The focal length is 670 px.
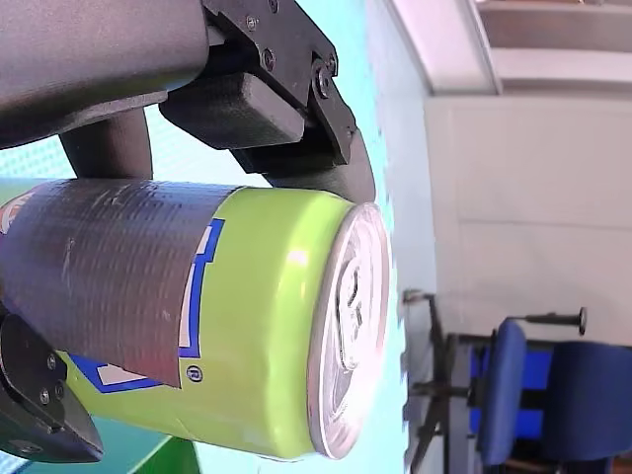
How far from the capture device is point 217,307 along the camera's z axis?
8.8 centimetres
